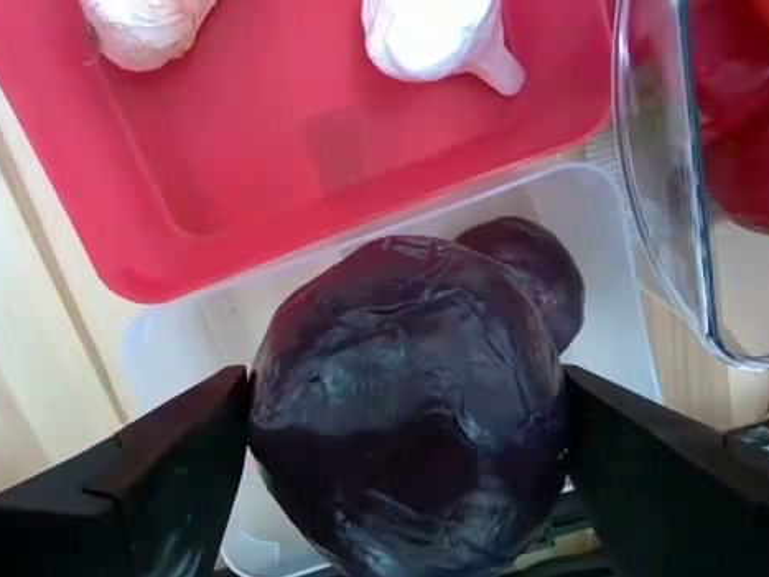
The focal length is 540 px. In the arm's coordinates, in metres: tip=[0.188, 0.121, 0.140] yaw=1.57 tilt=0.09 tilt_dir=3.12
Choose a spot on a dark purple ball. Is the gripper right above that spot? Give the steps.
Dark purple ball: at (405, 396)
Going straight down, the gripper lands at: (404, 393)
Gap right in the picture ≈ -0.002 m
Gap up in the picture ≈ 0.010 m
Picture right, in the arm's axes = (cos(yaw), sin(yaw)) = (cos(1.57), sin(1.57)) = (0.001, 1.000)
Picture up, in the arm's axes = (-sin(yaw), cos(yaw)) = (-1.000, 0.001)
Move = gap right × picture right + gap up × picture up = -0.002 × (0.001, 1.000) + 0.010 × (-1.000, 0.001) = (-0.010, -0.002) m
Goal = tip + move = (0.188, 0.121) + (-0.010, -0.002) = (0.178, 0.119) m
Distance to move = √((-0.010)² + (-0.002)²) = 0.010 m
Lined up (within 0.02 m)? 0.010 < 0.02, so yes
